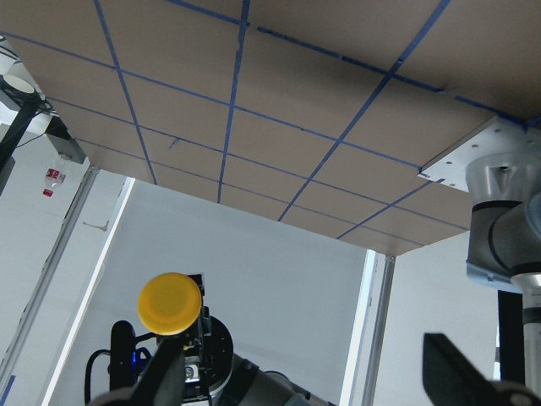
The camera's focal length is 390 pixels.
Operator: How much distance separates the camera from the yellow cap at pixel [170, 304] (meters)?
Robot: 0.272 m
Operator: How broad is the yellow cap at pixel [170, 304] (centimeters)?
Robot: 4.4 cm
